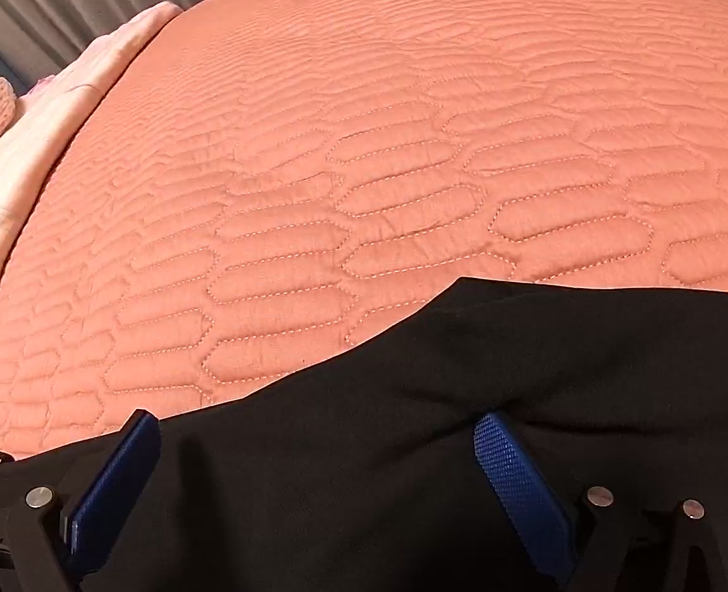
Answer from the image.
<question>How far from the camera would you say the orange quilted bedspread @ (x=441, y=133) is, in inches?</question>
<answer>Approximately 7.2 in.</answer>
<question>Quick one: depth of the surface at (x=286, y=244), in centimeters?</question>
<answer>Estimated at 17.0 cm.</answer>
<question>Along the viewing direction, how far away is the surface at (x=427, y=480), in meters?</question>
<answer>Around 0.108 m.</answer>
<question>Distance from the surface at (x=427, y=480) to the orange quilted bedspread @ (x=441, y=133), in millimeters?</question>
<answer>Just about 156 mm.</answer>
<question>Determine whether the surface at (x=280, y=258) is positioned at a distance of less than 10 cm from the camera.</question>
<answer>No.</answer>
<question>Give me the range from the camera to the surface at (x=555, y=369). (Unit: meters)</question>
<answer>Around 0.112 m.</answer>
